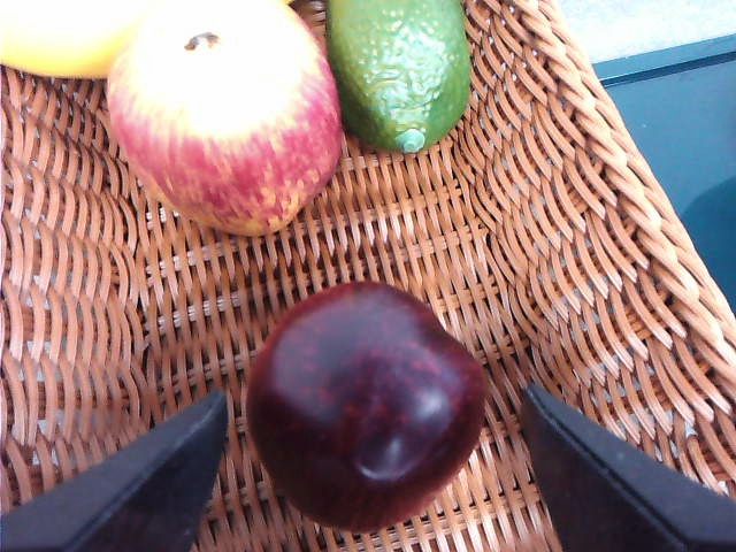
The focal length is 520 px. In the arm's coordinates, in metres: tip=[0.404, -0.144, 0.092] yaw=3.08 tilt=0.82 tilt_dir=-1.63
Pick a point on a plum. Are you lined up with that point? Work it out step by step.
Plum: pixel (366, 405)
Spot straight below the gripper: (380, 402)
Gap right in the image ≈ -0.004 m
Gap up in the image ≈ -0.002 m
Image right, in the arm's axes = (cos(yaw), sin(yaw)) = (cos(3.08), sin(3.08)) = (-0.998, 0.062)
Image up, in the arm's axes = (-sin(yaw), cos(yaw)) = (-0.062, -0.998)
Move = gap right × image right + gap up × image up = -0.004 × (-0.998, 0.062) + (-0.002) × (-0.062, -0.998) = (0.004, 0.002) m
Target = tip + move = (0.404, -0.144) + (0.004, 0.002) = (0.408, -0.142) m
Length of the move = √(0.004² + 0.002²) = 0.004 m
Lined up (within 0.02 m)? 0.004 < 0.02, so yes
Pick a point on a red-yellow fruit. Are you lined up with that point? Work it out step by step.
Red-yellow fruit: pixel (224, 115)
Spot straight below the gripper: (380, 402)
Gap right in the image ≈ -0.042 m
Gap up in the image ≈ 0.074 m
Image right, in the arm's axes = (cos(yaw), sin(yaw)) = (cos(3.08), sin(3.08)) = (-0.998, 0.062)
Image up, in the arm's axes = (-sin(yaw), cos(yaw)) = (-0.062, -0.998)
Move = gap right × image right + gap up × image up = -0.042 × (-0.998, 0.062) + 0.074 × (-0.062, -0.998) = (0.037, -0.076) m
Target = tip + move = (0.404, -0.144) + (0.037, -0.076) = (0.441, -0.220) m
Length of the move = √(0.037² + (-0.076)²) = 0.085 m
Lined up (within 0.02 m)? 0.085 ≥ 0.02, so no
